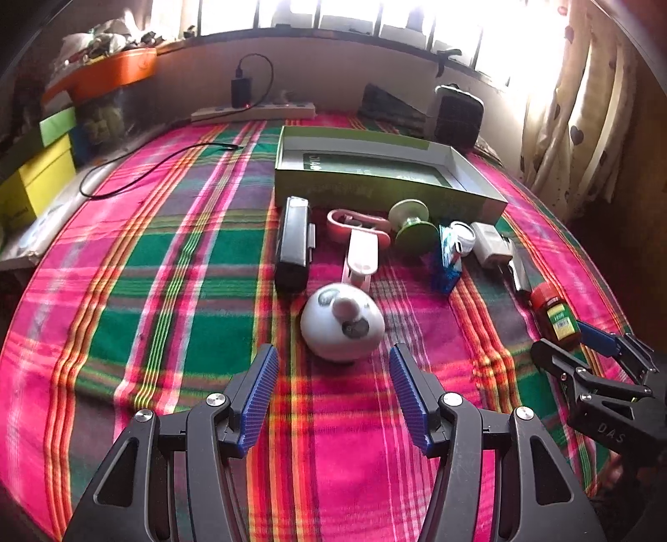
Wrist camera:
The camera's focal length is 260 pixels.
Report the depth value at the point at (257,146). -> Roughly 30.4 centimetres.
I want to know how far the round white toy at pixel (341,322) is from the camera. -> Roughly 12.2 centimetres.
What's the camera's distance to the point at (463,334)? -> Roughly 14.7 centimetres.
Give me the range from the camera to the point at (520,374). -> Roughly 12.9 centimetres.
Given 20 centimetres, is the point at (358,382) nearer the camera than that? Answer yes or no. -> Yes.
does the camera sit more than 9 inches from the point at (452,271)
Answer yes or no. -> No.
